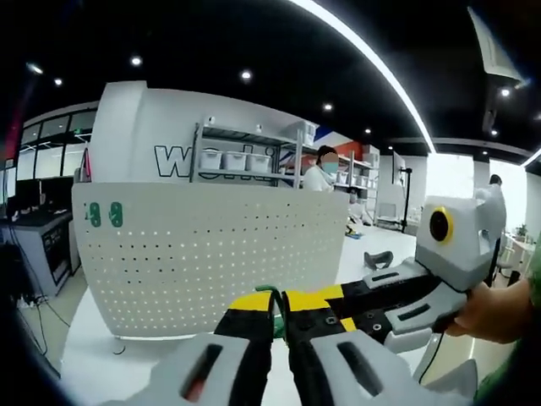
depth excess of the spot at pixel (342,167) over the spot at pixel (296,213): 3.31 m
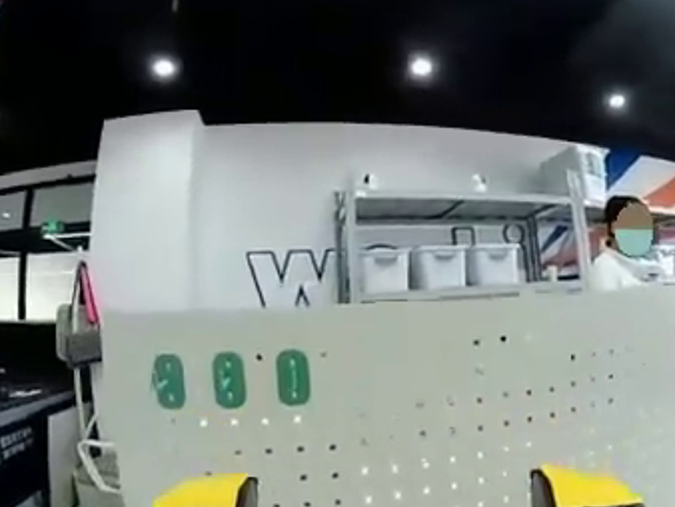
depth excess of the spot at pixel (320,170) over the spot at pixel (248,344): 2.61 m
